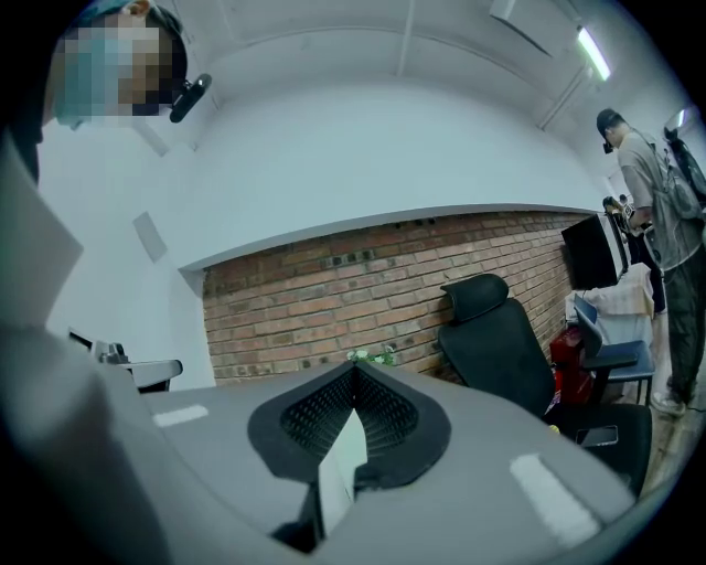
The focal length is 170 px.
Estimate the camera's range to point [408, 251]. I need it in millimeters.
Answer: Roughly 743 millimeters.
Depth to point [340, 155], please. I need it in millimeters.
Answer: Looks like 673 millimeters.
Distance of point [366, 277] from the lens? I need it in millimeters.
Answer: I'd estimate 715 millimeters.
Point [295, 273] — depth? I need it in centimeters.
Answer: It's about 72 centimeters away.
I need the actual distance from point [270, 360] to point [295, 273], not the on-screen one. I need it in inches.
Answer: Looks like 16 inches.
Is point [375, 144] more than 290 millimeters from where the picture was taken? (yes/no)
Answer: yes
